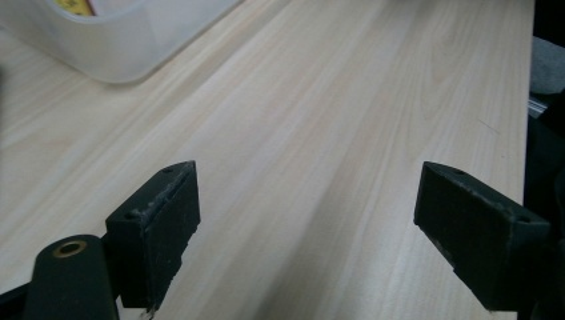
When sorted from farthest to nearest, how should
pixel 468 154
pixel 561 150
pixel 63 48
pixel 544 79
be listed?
pixel 544 79
pixel 561 150
pixel 468 154
pixel 63 48

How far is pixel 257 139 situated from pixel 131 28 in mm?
85

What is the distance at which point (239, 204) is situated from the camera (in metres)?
0.15

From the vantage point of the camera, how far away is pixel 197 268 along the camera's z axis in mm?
128

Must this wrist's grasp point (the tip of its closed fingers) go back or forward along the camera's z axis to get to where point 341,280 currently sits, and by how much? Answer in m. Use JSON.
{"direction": "forward", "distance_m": 0.021}

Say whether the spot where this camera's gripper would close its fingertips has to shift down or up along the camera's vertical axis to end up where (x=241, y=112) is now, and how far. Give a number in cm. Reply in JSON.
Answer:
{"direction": "up", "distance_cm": 3.5}

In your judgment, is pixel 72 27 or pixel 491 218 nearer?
pixel 491 218

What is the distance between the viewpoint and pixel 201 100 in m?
0.18

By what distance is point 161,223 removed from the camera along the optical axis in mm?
69

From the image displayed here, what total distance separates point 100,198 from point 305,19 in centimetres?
19.8

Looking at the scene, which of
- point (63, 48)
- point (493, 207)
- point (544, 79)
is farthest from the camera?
point (544, 79)

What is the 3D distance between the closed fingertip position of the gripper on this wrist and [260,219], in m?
0.04

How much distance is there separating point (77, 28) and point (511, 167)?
25.4 centimetres

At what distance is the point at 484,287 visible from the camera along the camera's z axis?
6.7 cm

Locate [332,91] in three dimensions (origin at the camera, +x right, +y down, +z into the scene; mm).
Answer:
(35, -46, 197)

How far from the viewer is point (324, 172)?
16.3cm

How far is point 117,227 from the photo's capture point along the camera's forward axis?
0.200ft

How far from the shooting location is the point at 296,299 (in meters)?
0.13

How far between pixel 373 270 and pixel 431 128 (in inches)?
4.18

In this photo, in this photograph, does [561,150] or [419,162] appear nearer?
[419,162]

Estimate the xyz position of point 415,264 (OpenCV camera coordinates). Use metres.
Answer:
(0.066, 0.052, 0.142)

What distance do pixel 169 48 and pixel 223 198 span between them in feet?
0.34

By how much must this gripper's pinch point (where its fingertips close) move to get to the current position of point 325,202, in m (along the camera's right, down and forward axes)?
(0.013, 0.016, 0.041)

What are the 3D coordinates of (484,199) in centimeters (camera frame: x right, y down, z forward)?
(4.9, 1.0, 6.9)

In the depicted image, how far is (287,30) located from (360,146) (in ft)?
0.38

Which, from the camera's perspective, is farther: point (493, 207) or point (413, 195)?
point (413, 195)

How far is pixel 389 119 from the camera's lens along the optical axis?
19.0 cm
